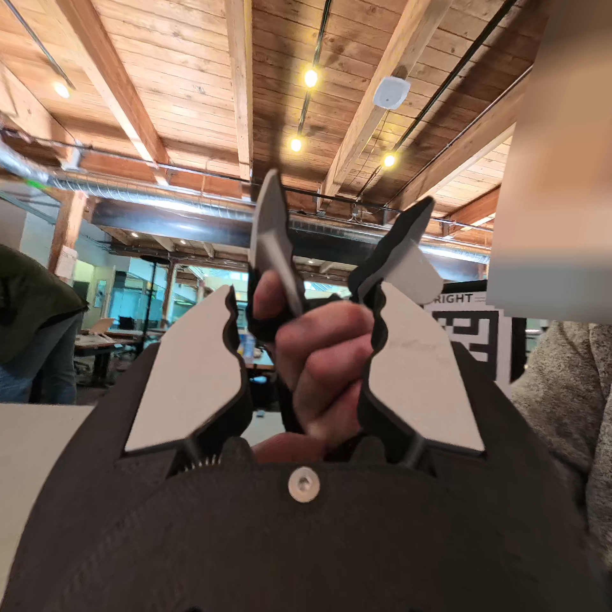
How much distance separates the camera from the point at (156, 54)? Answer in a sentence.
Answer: I'd say 7.8ft.
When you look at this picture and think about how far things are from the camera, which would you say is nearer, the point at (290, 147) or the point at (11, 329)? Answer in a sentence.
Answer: The point at (11, 329) is closer to the camera.
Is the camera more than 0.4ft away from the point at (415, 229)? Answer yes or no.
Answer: Yes.
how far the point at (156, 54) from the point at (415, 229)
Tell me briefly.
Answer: About 11.4ft.
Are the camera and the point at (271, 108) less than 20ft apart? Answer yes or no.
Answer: Yes.
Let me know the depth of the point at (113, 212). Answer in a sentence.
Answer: I'd say 13.8ft.
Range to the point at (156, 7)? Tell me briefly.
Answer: Roughly 6.6ft.
